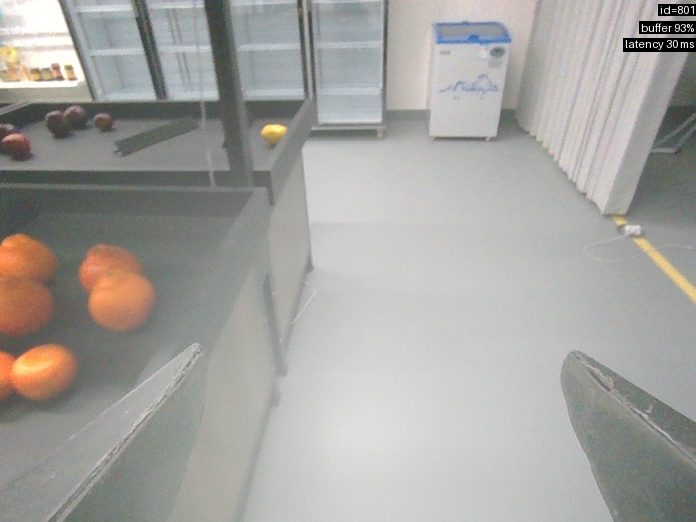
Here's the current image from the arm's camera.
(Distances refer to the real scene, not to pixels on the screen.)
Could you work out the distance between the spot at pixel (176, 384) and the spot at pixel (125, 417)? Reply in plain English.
roughly 0.4 inches
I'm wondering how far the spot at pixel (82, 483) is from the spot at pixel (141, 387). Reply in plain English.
approx 0.9 inches
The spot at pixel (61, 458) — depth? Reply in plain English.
Depth: 2.6 inches.
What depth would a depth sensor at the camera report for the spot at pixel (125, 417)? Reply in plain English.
2.9 inches, roughly.
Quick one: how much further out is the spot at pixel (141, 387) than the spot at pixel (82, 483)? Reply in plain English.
0.8 inches, approximately.
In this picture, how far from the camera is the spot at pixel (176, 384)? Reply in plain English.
It's roughly 3.3 inches from the lens.
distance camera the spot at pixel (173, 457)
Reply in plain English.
I'd estimate 3.3 inches.
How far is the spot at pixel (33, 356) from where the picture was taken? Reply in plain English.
Looks like 23.8 inches.
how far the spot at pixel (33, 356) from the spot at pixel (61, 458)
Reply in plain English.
My estimate is 26.8 inches.
